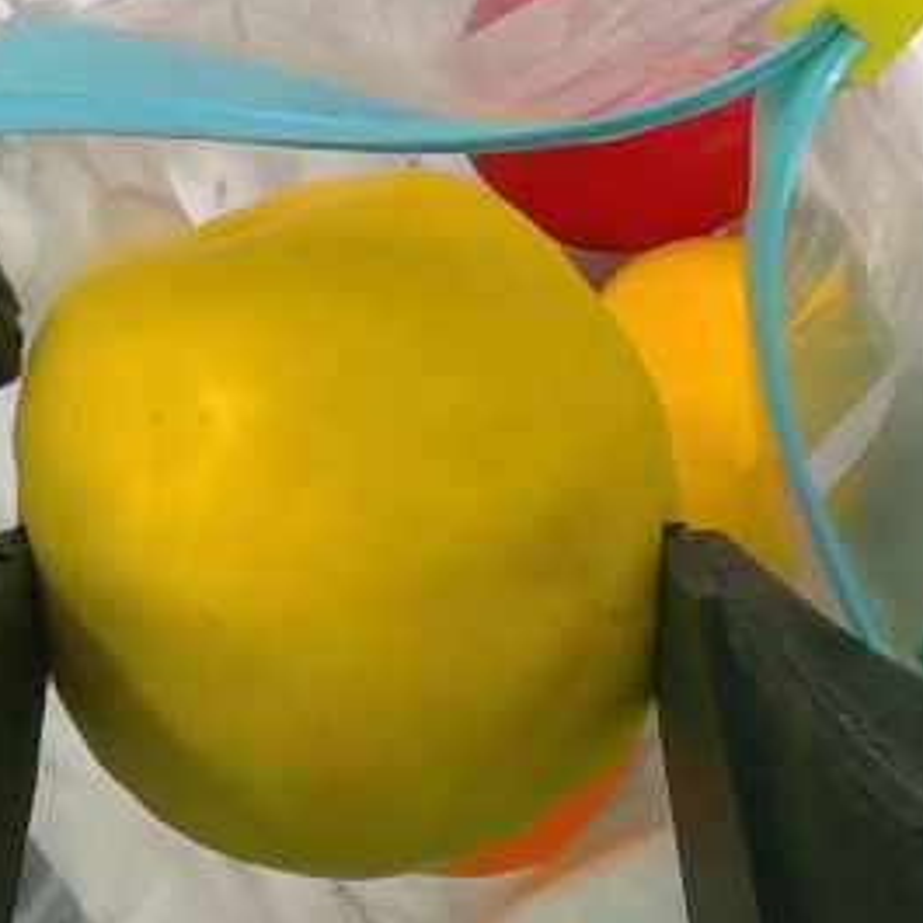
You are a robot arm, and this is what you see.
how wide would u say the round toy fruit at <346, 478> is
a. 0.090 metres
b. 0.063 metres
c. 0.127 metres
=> b
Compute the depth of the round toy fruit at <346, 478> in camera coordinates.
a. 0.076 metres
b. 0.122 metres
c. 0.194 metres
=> b
